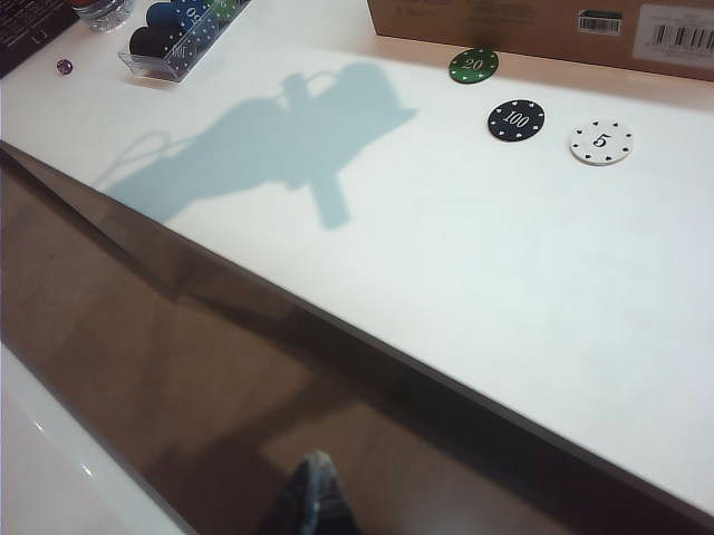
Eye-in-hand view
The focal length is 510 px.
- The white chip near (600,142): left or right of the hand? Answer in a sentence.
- Relative to the end effector, the white chip near (600,142) falls on the right.
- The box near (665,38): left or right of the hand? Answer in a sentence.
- Relative to the end effector, the box near (665,38) falls on the right.
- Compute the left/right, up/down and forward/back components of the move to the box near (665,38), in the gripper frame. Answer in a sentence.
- Using the gripper's own axes, the move from the fingertips to the box near (665,38) is 19.8 cm to the right, 3.6 cm up and 30.0 cm forward.
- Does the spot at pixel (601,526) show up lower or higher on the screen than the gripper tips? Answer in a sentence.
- In the picture, the spot at pixel (601,526) appears lower than the gripper tips.
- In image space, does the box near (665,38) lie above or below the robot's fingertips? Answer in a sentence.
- In the picture, the box near (665,38) is above the robot's fingertips.
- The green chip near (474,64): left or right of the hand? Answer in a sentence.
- Relative to the end effector, the green chip near (474,64) falls on the right.
